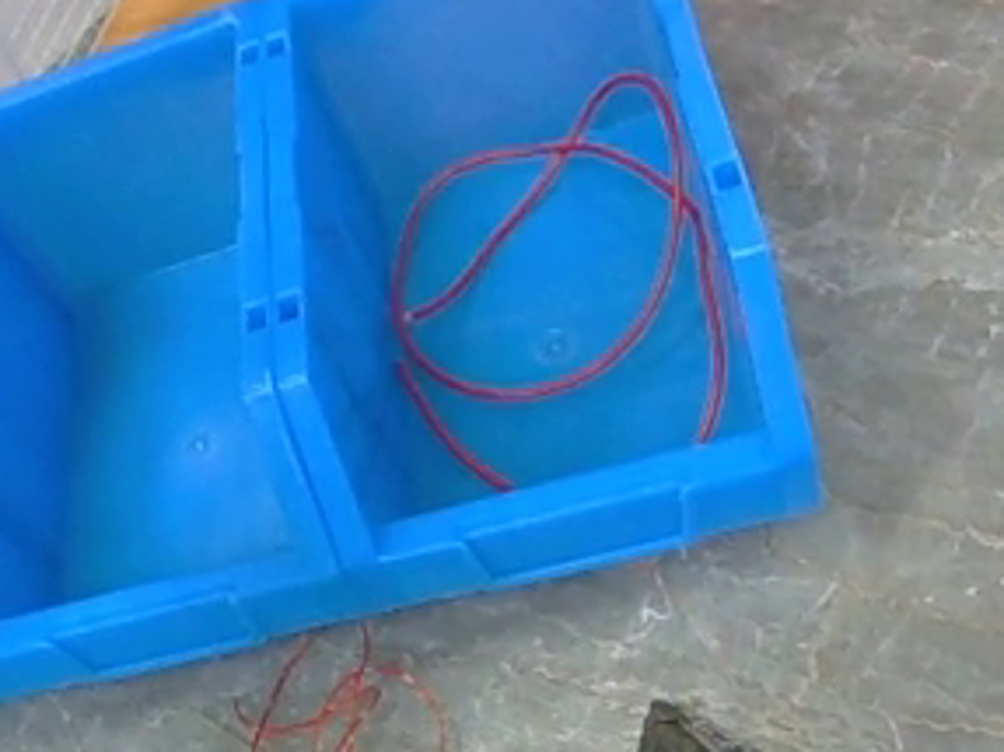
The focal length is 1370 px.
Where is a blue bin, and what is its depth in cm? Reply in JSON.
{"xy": [442, 50], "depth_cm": 54.3}
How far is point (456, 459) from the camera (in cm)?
51.9
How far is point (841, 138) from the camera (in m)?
0.534
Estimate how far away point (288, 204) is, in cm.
46.4
